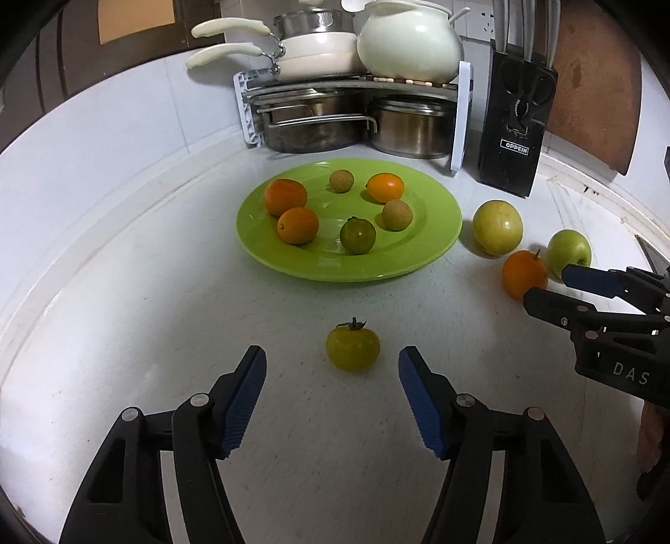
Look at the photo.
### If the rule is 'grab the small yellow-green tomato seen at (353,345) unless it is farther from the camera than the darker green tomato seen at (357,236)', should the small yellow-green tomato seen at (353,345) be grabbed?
yes

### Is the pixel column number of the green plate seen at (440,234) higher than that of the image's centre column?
yes

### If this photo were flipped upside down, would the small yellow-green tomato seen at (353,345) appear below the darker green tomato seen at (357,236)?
no

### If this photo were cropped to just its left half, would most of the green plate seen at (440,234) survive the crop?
no

